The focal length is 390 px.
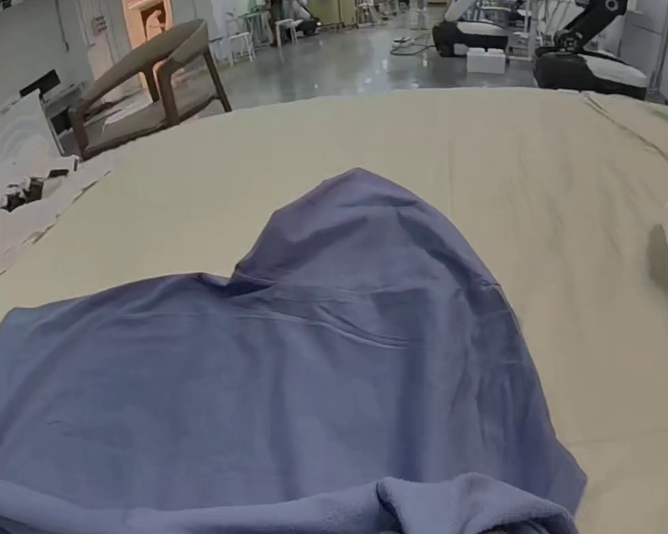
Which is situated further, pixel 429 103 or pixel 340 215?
pixel 429 103

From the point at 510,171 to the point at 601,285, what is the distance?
0.689 ft

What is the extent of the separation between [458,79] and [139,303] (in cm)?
299.5

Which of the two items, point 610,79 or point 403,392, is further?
point 610,79

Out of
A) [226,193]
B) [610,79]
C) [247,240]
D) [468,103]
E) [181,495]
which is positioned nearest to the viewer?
[181,495]

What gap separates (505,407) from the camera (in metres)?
0.20

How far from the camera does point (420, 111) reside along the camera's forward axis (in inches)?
25.37

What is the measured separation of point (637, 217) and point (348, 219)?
30.1 centimetres

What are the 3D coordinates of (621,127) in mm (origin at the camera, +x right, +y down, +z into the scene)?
(461, -271, 516)

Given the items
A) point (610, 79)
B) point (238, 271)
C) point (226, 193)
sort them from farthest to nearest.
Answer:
point (610, 79) → point (226, 193) → point (238, 271)

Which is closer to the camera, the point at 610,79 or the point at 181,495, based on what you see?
the point at 181,495

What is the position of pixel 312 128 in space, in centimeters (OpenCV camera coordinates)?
(-4.7, -23.9, 65.9)

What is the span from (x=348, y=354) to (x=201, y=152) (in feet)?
1.92

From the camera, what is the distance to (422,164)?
1.538 feet

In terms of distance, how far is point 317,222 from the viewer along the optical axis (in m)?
0.35

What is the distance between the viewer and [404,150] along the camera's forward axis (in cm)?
51.1

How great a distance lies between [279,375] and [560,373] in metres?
0.19

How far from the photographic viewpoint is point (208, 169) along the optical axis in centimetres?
61.5

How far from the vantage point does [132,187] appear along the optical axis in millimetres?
674

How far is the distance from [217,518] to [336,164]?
440 mm

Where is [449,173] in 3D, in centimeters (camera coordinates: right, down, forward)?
(13.0, -11.4, 43.9)

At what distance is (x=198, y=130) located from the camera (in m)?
0.85

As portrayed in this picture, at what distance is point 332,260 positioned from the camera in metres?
0.34
